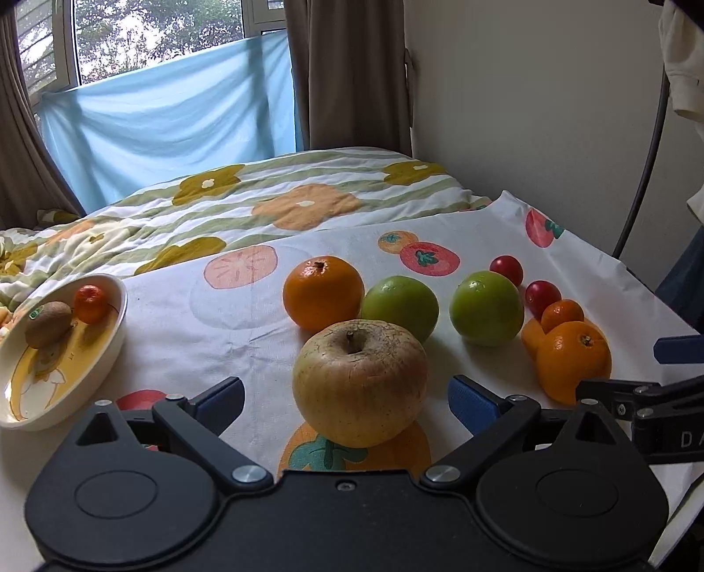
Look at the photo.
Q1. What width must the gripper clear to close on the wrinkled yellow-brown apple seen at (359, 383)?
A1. The physical width of the wrinkled yellow-brown apple seen at (359, 383) comes out to 63 mm.

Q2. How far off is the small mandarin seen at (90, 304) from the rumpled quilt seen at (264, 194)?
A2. The 3D distance between the rumpled quilt seen at (264, 194) and the small mandarin seen at (90, 304) comes to 757 mm.

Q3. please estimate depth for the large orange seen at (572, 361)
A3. From the viewpoint of this photo, the large orange seen at (572, 361) is 166 mm away.

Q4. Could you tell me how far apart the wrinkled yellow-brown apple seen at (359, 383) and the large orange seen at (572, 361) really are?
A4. A straight line from the wrinkled yellow-brown apple seen at (359, 383) to the large orange seen at (572, 361) would be 137 mm long.

